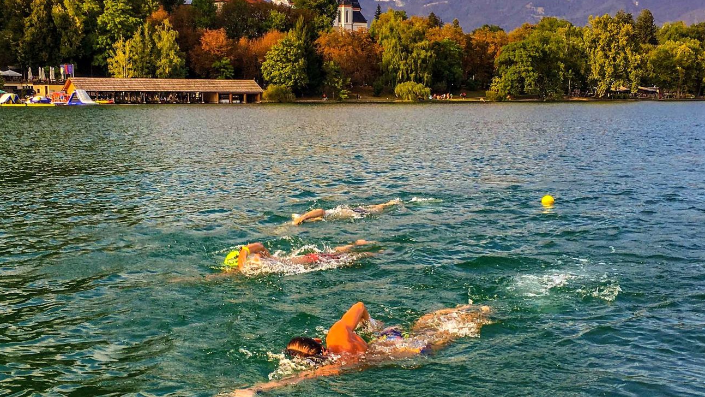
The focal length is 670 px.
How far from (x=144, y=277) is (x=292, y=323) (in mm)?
4414

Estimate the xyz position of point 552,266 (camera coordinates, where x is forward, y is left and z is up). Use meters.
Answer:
(15.38, -4.55, -1.55)

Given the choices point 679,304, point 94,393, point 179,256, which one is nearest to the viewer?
point 94,393

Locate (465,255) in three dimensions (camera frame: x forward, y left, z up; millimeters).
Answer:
(16326, -2746, -1367)

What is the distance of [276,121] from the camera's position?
66847mm

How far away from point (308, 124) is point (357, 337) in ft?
176

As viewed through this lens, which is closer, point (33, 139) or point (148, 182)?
point (148, 182)

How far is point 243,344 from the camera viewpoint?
11.1 m

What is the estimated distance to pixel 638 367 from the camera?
10.1 meters

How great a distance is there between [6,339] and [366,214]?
39.5 ft

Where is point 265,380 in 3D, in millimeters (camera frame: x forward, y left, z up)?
(9852, 1261, -2632)

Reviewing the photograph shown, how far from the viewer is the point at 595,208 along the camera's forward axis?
22.5 m

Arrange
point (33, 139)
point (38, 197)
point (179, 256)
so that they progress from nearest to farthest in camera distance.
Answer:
point (179, 256) → point (38, 197) → point (33, 139)

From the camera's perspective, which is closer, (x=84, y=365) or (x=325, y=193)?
(x=84, y=365)

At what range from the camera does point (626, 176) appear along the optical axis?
99.7 feet

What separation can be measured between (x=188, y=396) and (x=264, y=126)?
52.3 m

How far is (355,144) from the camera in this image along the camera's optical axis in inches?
1736

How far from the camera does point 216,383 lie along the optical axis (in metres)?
9.69

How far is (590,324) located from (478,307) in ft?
6.56

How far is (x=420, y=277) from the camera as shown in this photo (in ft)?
48.0

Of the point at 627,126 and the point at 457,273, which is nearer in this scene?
the point at 457,273

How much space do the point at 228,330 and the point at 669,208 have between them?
55.3 feet

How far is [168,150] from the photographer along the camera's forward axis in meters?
40.2
